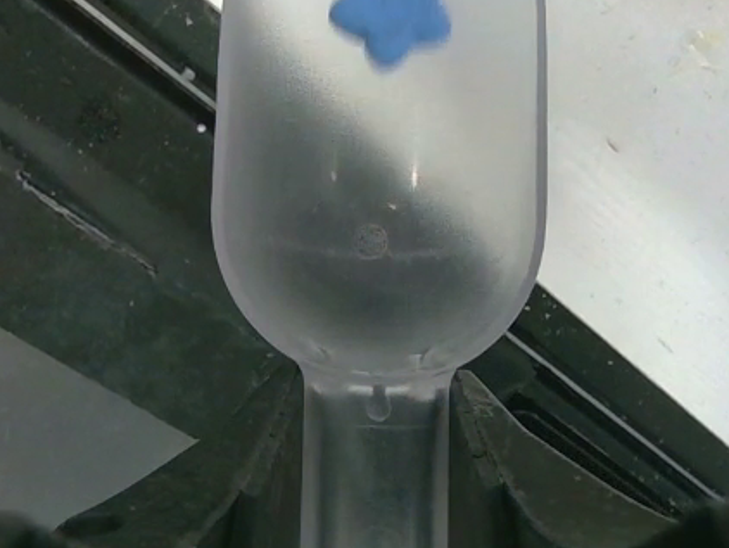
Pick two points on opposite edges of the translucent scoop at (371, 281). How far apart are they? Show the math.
Physical size ~ 5.4 cm
Endpoints: (227, 281), (532, 281)
Apparent size = 532 - 227 = 305 px
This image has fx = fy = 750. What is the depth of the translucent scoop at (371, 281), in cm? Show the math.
Depth = focal length * physical size / apparent size = 750 * 5.4 / 305 = 13.3 cm
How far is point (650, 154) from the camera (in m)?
0.261
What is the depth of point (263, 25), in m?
0.135
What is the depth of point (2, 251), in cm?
28.8
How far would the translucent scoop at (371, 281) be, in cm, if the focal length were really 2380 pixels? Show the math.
Depth = focal length * physical size / apparent size = 2380 * 5.4 / 305 = 42.1 cm
